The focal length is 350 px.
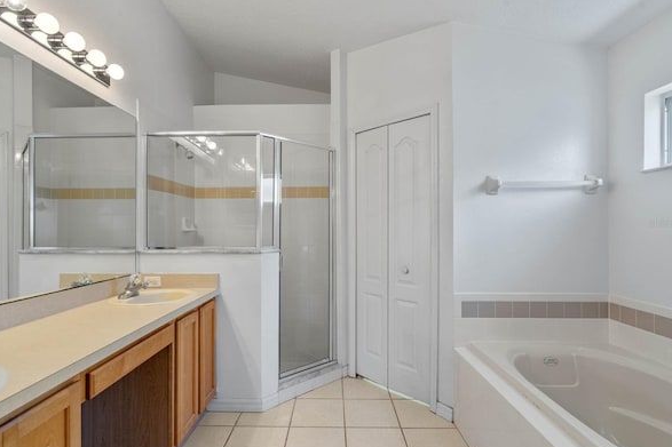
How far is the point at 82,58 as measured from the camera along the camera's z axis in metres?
1.67

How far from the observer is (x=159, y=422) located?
5.35ft

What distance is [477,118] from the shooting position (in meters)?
2.26

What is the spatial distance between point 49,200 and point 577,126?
299 centimetres

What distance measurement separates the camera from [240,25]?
2.65 m

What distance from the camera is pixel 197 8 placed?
8.14 ft

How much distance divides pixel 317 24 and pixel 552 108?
1704 millimetres

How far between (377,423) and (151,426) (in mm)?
1273

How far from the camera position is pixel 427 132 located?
2.39 m

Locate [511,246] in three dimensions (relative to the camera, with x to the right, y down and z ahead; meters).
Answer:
(1.12, 0.15, 2.28)

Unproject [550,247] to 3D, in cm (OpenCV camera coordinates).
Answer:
(138, 15, 229)

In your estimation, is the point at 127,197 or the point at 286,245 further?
the point at 286,245

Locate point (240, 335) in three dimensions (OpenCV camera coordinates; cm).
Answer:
(-63, 73, 225)

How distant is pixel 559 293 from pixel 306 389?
6.04 feet

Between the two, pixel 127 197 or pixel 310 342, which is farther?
pixel 310 342

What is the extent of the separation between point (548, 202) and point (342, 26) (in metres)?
1.86

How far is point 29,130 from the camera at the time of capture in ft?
4.38

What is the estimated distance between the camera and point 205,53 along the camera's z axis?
326 centimetres

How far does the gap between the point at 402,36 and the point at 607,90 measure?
1.39 metres

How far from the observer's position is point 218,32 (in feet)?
9.22
